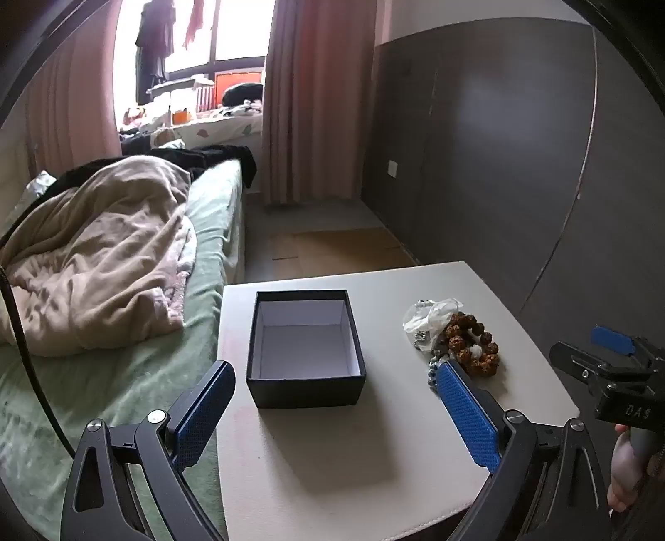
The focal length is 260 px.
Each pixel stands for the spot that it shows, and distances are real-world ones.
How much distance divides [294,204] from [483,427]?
175.6 centimetres

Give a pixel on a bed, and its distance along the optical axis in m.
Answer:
(156, 368), 0.248 m

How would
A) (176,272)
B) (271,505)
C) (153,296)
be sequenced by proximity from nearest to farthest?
1. (271,505)
2. (153,296)
3. (176,272)

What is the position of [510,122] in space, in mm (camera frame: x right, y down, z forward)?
(549, -521, 525)

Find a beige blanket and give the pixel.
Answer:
[95, 258]

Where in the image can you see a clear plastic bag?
(430,316)

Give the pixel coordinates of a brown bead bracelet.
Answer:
(472, 341)

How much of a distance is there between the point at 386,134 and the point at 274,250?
0.925m

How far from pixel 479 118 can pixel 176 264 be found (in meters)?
0.993

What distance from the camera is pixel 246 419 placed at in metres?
0.219

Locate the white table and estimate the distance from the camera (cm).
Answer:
(333,450), 20.5 cm

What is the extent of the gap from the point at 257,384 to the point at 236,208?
75.0cm

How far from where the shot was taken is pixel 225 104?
1.328 m

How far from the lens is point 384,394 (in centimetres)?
25.5

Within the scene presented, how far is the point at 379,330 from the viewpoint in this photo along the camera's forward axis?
0.325m

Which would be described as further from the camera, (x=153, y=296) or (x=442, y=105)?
(x=442, y=105)

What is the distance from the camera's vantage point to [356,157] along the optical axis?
1512mm

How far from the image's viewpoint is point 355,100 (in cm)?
123.5

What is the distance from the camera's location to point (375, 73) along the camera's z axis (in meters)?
1.138

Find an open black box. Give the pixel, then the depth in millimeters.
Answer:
(305, 348), 293 millimeters

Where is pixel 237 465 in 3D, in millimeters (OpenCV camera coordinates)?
(-88, 160, 180)

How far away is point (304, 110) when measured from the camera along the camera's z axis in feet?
4.055

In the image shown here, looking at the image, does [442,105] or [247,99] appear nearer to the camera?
[442,105]
